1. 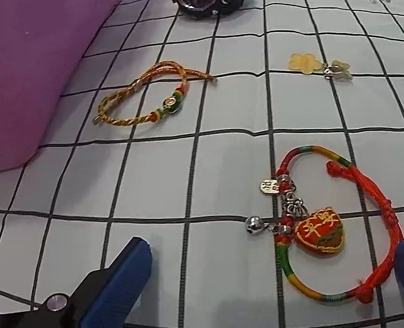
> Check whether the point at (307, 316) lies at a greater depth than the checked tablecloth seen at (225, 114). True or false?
False.
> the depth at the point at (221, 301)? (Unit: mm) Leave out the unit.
105
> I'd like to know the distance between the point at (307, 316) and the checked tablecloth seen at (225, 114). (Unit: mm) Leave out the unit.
108
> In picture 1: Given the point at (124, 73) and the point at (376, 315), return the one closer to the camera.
point at (376, 315)
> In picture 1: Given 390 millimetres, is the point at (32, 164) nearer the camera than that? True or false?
True.
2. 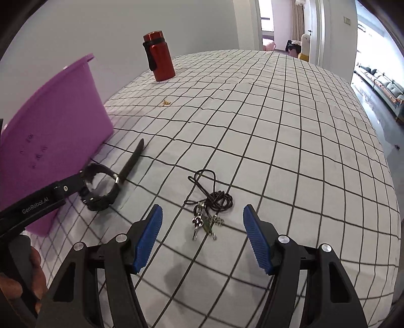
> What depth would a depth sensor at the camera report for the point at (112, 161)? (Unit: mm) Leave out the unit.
241
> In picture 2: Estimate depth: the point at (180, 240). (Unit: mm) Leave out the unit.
149
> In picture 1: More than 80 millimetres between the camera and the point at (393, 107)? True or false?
True.
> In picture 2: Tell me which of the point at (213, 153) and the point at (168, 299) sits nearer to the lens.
point at (168, 299)
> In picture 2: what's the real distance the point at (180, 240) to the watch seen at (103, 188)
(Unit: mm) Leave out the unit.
152
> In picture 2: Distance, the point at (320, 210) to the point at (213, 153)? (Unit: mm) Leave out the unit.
159
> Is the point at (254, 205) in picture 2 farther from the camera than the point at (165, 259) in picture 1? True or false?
True.
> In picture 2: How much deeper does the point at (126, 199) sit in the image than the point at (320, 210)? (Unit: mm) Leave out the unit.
51
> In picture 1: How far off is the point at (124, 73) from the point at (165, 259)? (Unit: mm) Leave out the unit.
137
